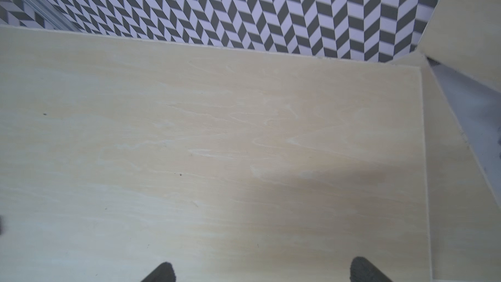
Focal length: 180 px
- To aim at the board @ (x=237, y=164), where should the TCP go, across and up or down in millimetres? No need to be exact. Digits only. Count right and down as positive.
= (-10, -3)
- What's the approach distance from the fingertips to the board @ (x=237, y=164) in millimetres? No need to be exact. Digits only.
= 103
